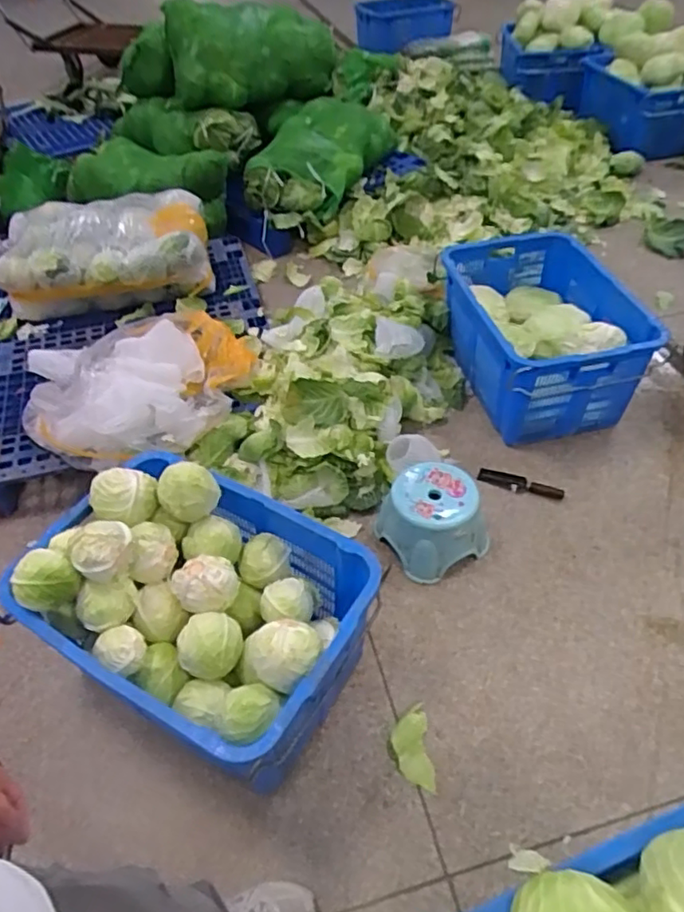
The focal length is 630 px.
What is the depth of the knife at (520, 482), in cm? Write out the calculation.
Edge pixels: (478, 473), (564, 497)
Real size across the line of sight ≈ 26.3 cm
Size in pixels = √((564 − 478)² + (497 − 473)²) = 89 px
Distance = focal length × real size / size in pixels = 630 × 26.3 / 89 = 186.2 cm
